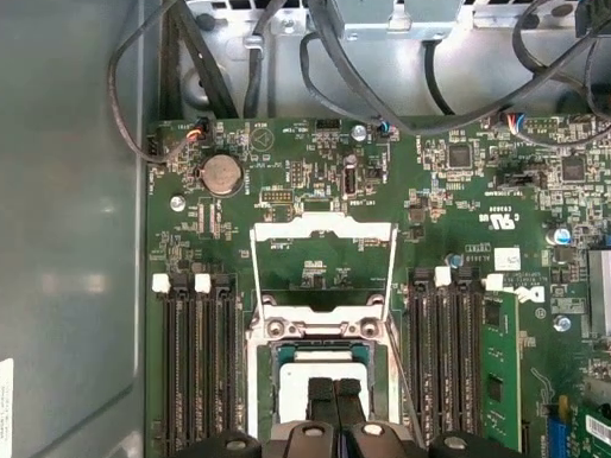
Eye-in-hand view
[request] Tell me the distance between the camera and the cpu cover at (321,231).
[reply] approximately 0.242 metres
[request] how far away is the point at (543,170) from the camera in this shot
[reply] approximately 0.240 metres
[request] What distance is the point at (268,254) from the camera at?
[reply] approximately 0.243 metres
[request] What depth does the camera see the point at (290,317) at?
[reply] approximately 0.232 metres
